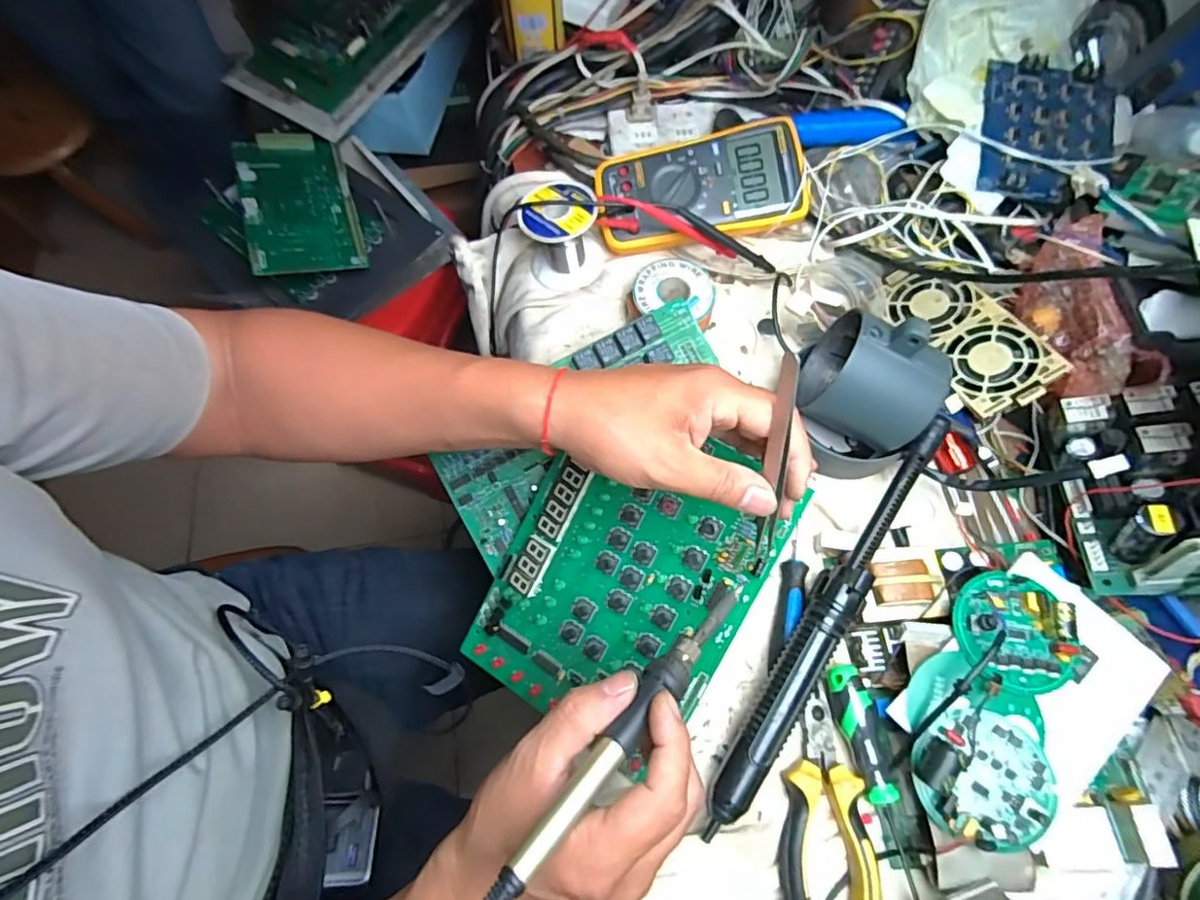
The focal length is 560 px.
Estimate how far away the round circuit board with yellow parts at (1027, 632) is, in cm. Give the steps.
Endpoints: (956, 592), (1085, 675)
Real span ≈ 9.5 cm
Span in pixels = √((1085 − 956)² + (675 − 592)²) = 153 px
Depth = focal length × real span / span in pixels = 560 × 9.5 / 153 = 34.8 cm
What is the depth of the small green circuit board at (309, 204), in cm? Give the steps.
Endpoints: (288, 133), (310, 273)
Real span ≈ 16.6 cm
Span in pixels = √((310 − 288)² + (273 − 133)²) = 142 px
Depth = focal length × real span / span in pixels = 560 × 16.6 / 142 = 65.5 cm
